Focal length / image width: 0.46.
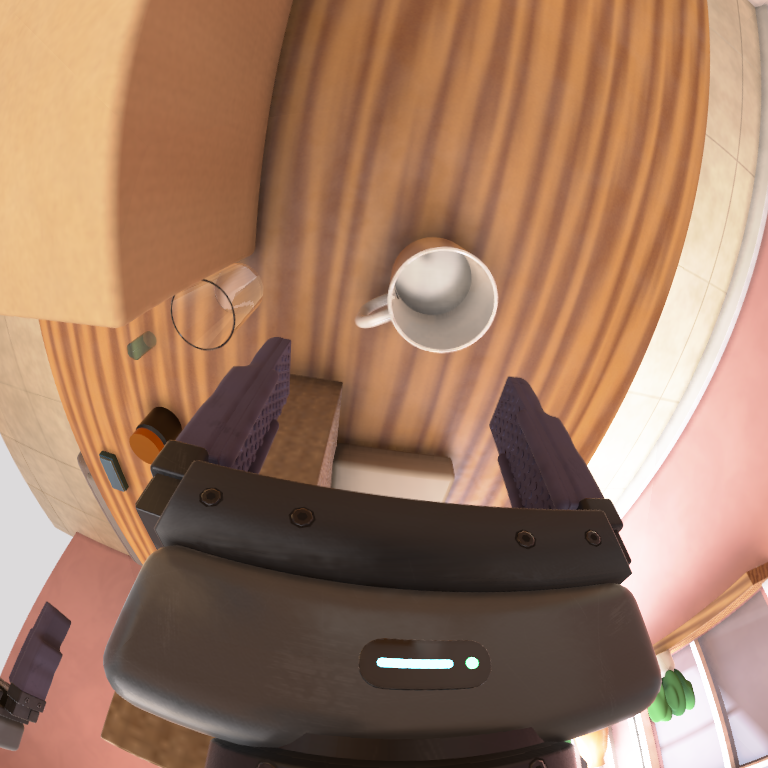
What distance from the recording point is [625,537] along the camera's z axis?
5.083ft

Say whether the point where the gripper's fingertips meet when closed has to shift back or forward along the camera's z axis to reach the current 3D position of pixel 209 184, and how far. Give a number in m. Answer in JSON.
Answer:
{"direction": "forward", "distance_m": 0.052}

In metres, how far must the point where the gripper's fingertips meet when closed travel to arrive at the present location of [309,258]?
0.25

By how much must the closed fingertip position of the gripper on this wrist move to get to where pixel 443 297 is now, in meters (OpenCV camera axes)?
(0.056, -0.091, 0.202)

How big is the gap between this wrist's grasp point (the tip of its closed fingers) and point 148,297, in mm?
156

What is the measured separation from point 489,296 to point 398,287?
0.343 ft

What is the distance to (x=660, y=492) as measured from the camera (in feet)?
4.51

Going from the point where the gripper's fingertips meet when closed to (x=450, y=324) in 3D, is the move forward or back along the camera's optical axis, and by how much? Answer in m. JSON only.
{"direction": "forward", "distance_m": 0.182}

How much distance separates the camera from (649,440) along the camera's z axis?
144.4cm

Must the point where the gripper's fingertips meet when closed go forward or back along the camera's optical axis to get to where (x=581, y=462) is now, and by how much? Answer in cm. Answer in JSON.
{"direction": "back", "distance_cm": 5.3}

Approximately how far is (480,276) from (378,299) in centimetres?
10.1

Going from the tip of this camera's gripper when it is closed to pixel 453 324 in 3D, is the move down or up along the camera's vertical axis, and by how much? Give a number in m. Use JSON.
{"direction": "up", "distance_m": 0.058}

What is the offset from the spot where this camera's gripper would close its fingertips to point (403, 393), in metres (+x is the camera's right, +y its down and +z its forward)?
(0.018, 0.011, 0.270)

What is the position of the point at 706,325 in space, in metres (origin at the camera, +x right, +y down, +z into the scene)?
(1.480, -0.268, 1.112)

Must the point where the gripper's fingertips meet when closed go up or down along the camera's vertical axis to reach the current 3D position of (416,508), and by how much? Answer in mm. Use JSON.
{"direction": "down", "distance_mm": 24}

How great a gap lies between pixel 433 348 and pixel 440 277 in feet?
0.31

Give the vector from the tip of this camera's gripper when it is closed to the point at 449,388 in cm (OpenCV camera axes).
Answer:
(7.3, 0.5, 26.4)

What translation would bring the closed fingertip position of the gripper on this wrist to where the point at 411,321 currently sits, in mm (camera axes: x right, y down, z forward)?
(20, -60, 176)

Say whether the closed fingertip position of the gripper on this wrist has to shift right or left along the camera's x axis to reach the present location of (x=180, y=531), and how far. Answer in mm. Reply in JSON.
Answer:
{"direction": "left", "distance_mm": 41}

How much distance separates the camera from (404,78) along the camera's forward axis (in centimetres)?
24.6
